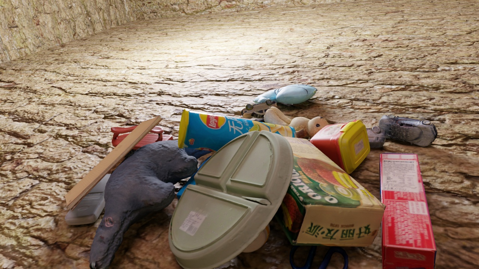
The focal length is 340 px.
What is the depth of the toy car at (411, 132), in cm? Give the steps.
Endpoints: (378, 126), (437, 134)
Real size ≈ 11.4 cm
Size in pixels = √((437 - 378)² + (134 - 126)²) = 60 px
Depth = focal length · real size / size in pixels = 340 · 11.4 / 60 = 64.6 cm
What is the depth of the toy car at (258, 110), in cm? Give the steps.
Endpoints: (241, 114), (276, 105)
Real size ≈ 9.0 cm
Size in pixels = √((276 - 241)² + (114 - 105)²) = 36 px
Depth = focal length · real size / size in pixels = 340 · 9.0 / 36 = 85.0 cm
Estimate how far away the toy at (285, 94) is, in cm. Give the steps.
Endpoints: (254, 99), (316, 91)
Real size ≈ 16.6 cm
Size in pixels = √((316 - 254)² + (99 - 91)²) = 63 px
Depth = focal length · real size / size in pixels = 340 · 16.6 / 63 = 89.6 cm
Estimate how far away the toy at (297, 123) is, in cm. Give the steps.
Endpoints: (265, 111), (328, 124)
Real size ≈ 13.6 cm
Size in pixels = √((328 - 265)² + (124 - 111)²) = 64 px
Depth = focal length · real size / size in pixels = 340 · 13.6 / 64 = 72.2 cm
